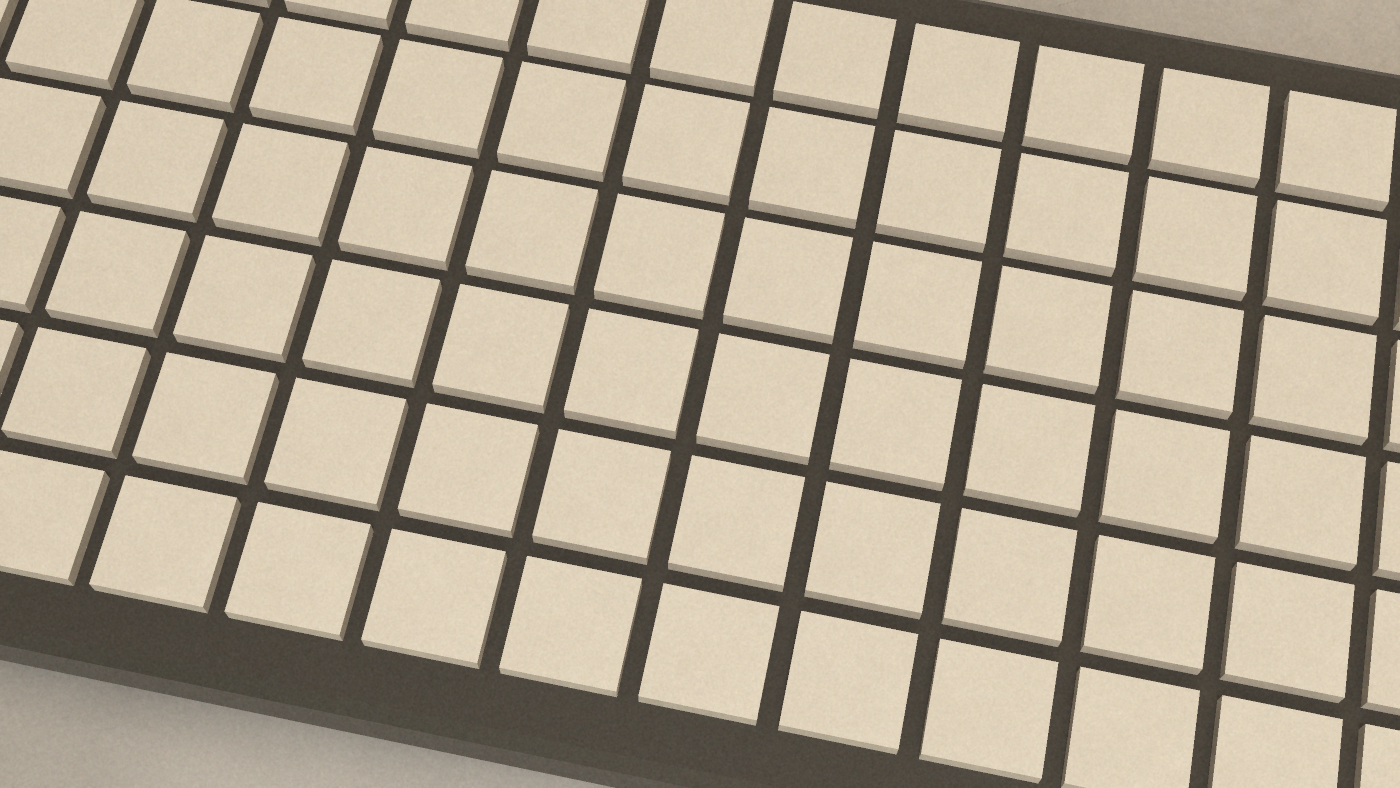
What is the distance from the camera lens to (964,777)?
0.277 metres

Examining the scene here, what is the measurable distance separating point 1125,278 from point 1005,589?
0.173 feet

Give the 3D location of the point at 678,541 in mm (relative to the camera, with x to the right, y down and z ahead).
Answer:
(-3, 20, 286)

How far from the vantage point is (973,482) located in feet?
0.951

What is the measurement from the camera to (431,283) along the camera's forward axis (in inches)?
11.85

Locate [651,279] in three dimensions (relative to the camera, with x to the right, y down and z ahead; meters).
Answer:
(-0.007, -0.016, 0.301)

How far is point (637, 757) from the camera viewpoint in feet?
0.910

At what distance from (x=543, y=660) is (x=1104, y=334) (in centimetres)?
9.2

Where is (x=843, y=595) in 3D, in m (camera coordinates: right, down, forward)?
(0.019, 0.027, 0.283)

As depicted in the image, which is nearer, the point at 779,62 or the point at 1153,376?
the point at 1153,376

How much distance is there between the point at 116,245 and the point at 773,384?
9.7 cm

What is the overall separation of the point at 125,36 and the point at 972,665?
158mm

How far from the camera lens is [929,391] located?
11.61 inches

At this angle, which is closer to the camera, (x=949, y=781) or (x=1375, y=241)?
(x=949, y=781)

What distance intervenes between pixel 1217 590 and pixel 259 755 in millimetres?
134

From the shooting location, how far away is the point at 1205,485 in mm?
290

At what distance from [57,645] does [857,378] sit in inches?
4.56

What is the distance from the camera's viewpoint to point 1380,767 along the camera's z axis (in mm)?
275

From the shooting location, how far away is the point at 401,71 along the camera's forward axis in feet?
1.032

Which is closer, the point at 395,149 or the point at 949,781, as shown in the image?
the point at 949,781

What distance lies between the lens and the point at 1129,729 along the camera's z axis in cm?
27.6
